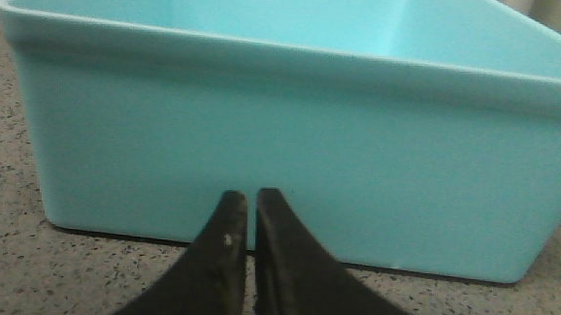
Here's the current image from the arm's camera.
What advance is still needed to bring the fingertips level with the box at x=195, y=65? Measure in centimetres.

7.2 cm.

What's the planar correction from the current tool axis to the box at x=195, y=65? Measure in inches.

0.7 in left, 1.0 in up.

